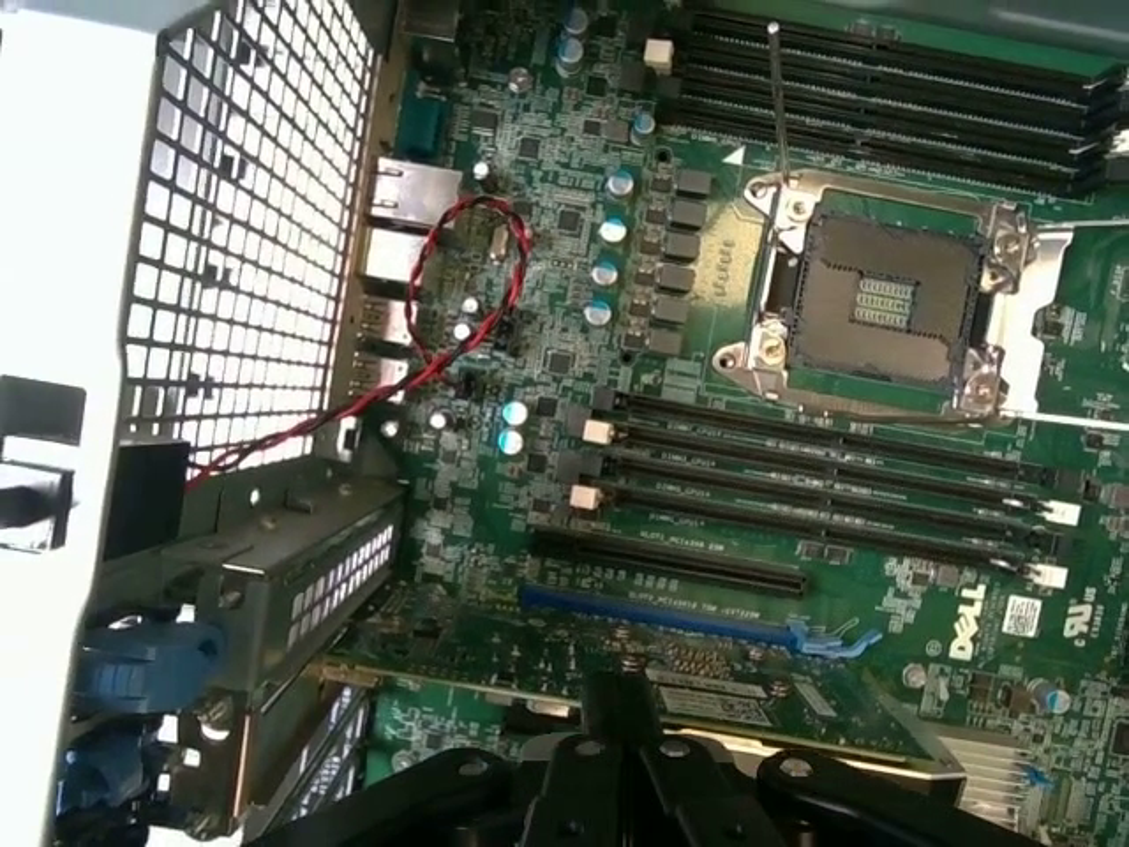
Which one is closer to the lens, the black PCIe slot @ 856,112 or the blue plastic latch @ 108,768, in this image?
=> The blue plastic latch
